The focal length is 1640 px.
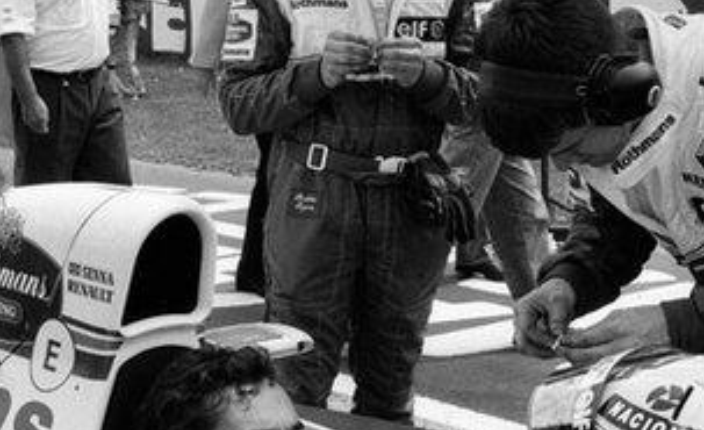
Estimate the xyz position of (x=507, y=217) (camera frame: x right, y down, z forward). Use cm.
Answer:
(59, 1, 635)

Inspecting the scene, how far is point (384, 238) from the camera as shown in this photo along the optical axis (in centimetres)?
410

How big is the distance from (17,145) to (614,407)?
479 cm

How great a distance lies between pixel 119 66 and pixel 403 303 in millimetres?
8915

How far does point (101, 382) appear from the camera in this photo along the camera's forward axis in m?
2.94

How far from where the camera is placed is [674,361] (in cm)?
228

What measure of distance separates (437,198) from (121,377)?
1289 mm

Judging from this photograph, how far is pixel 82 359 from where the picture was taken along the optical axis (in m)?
2.97

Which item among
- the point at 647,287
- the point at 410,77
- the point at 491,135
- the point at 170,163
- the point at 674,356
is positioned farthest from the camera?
the point at 170,163

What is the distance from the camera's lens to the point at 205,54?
6722 millimetres

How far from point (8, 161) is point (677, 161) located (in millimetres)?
8243

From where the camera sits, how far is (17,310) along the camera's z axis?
3.10 metres

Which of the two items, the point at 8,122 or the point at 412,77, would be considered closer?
the point at 412,77

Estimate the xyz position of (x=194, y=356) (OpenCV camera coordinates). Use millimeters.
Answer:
(-286, 257, 2964)

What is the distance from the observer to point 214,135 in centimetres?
1134

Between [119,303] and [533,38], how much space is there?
0.89 m

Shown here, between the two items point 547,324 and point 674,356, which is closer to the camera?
point 674,356

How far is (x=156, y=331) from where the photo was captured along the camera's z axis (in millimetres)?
3014

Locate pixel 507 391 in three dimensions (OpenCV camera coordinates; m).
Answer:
(0.55, 0.63, 5.91)

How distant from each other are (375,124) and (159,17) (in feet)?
37.6

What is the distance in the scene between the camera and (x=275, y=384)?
298 cm

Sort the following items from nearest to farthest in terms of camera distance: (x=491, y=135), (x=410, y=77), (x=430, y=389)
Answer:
(x=491, y=135) < (x=410, y=77) < (x=430, y=389)
